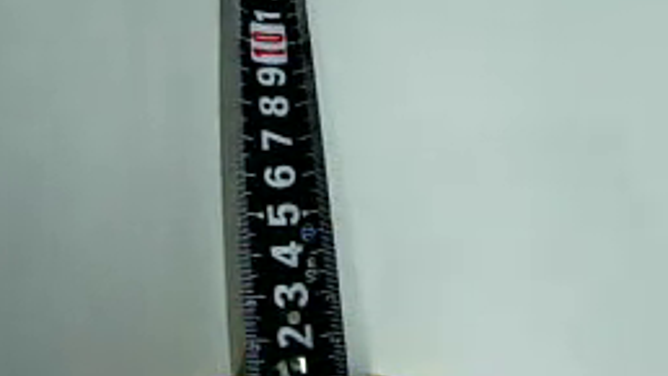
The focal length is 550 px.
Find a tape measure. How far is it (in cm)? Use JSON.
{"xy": [293, 364], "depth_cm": 10.7}
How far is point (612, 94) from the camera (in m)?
0.162
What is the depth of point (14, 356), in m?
0.125
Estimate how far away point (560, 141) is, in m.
0.155
